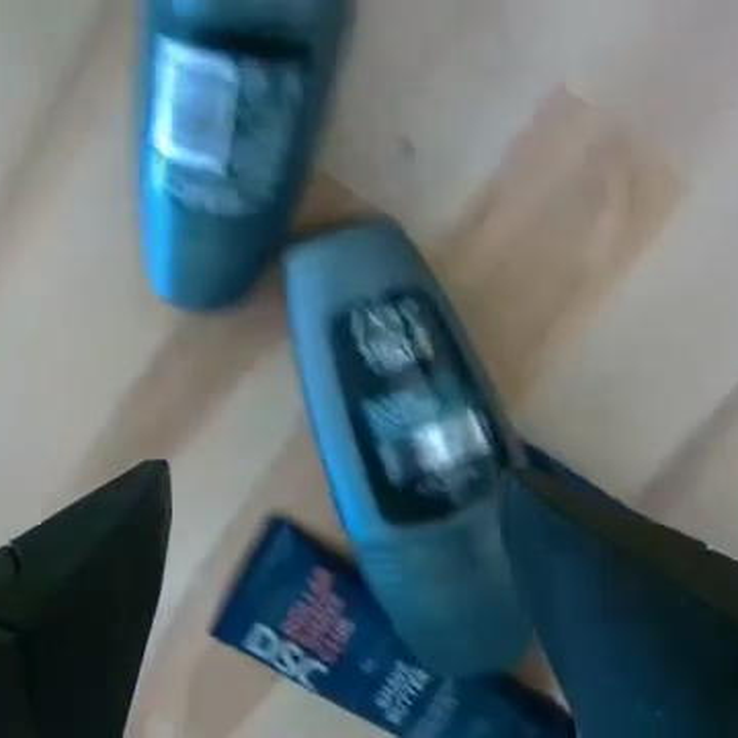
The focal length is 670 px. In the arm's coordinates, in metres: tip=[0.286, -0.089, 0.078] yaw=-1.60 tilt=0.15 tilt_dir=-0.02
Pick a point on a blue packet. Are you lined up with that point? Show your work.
Blue packet: pixel (320, 636)
Where the gripper would land: (316, 400)
Gap right in the image ~ 0.004 m
Gap up in the image ~ -0.087 m
Image right, in the arm's axes = (cos(yaw), sin(yaw)) = (cos(-1.60), sin(-1.60)) = (-0.029, -1.000)
Image up, in the arm's axes = (-sin(yaw), cos(yaw)) = (1.000, -0.029)
Move = gap right * image right + gap up * image up = 0.004 * (-0.029, -1.000) + (-0.087) * (1.000, -0.029) = (-0.087, -0.001) m
Goal = tip + move = (0.286, -0.089) + (-0.087, -0.001) = (0.199, -0.090) m
Length of the move = sqrt((-0.087)**2 + (-0.001)**2) = 0.087 m
Lined up (within 0.02 m)? 0.087 >= 0.02, so no
